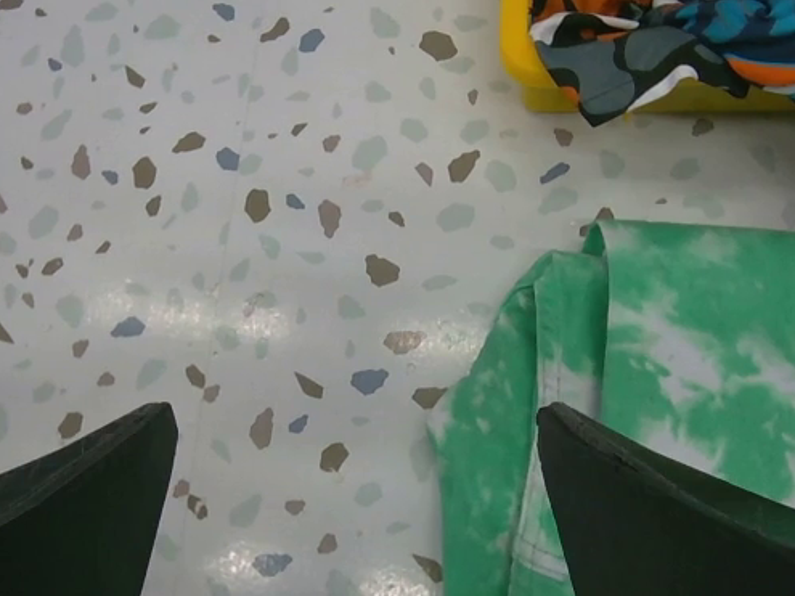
(1) Which side of the fingers is the green cloth at column 704, row 339 on, and how far over?
Solution: right 13.8 cm
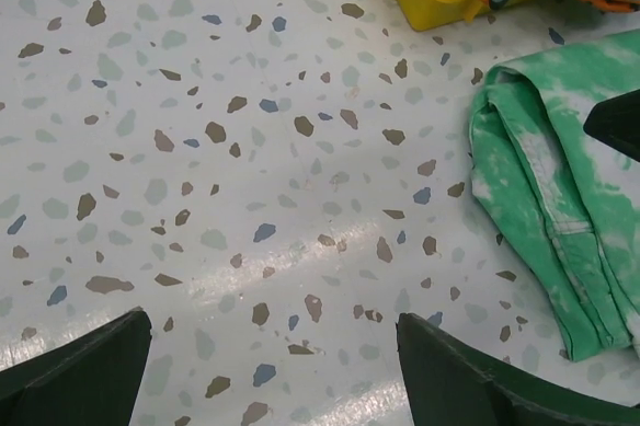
(2) Which side of the fingers is the green cloth at column 560, row 193 on, and how far over?
Solution: right 21.8 cm
